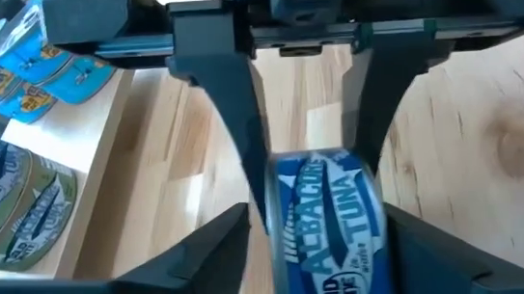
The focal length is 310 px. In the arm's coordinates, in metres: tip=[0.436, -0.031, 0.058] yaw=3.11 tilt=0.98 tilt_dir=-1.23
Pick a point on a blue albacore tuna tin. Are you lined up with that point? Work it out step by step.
Blue albacore tuna tin: pixel (326, 217)
Spot straight below the gripper: (315, 218)
Offset right in the image ≈ 0.011 m
Offset up in the image ≈ -0.009 m
Image right, in the arm's axes = (cos(yaw), sin(yaw)) = (cos(3.11), sin(3.11)) = (-1.000, 0.032)
Image up, in the arm's axes = (-sin(yaw), cos(yaw)) = (-0.032, -1.000)
Move = offset right · image right + offset up · image up = 0.011 · (-1.000, 0.032) + (-0.009) · (-0.032, -1.000) = (-0.011, 0.009) m
Target = tip + move = (0.436, -0.031) + (-0.011, 0.009) = (0.425, -0.022) m
Distance to move = √((-0.011)² + 0.009²) = 0.014 m
Lined up (within 0.02 m)? 0.014 < 0.02, so yes
